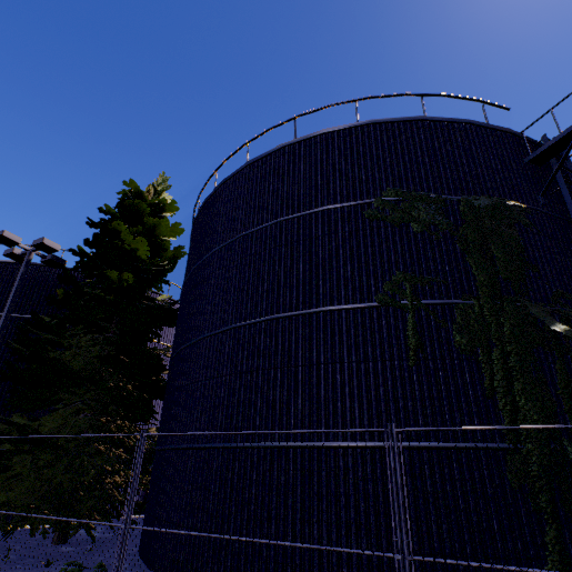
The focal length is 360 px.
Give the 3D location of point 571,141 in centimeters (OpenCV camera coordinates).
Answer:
(786, -397, 966)

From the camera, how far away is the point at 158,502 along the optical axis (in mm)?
9990

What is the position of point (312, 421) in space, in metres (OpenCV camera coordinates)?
(0.59, 2.99, 7.73)

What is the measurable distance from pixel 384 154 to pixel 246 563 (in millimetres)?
10750

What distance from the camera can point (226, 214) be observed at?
41.5ft

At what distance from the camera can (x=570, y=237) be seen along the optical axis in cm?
988

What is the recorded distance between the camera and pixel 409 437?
702 centimetres

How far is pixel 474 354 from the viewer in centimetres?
762

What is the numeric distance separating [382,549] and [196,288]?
30.6 feet

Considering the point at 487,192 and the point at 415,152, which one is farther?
the point at 415,152

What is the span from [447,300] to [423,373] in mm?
1866

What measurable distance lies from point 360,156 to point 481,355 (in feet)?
21.4

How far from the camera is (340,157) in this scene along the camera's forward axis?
10826mm

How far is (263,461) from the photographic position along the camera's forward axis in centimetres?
785

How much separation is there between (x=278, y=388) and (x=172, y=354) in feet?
20.4

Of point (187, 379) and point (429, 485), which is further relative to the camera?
point (187, 379)

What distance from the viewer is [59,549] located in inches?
442

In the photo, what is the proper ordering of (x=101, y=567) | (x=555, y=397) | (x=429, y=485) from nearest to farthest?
(x=429, y=485), (x=555, y=397), (x=101, y=567)

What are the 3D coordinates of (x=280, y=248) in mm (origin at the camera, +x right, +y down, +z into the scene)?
(-147, -1076, 10226)

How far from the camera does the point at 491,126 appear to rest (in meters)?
11.0

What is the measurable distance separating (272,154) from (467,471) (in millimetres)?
10500

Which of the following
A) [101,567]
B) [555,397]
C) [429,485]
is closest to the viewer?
[429,485]
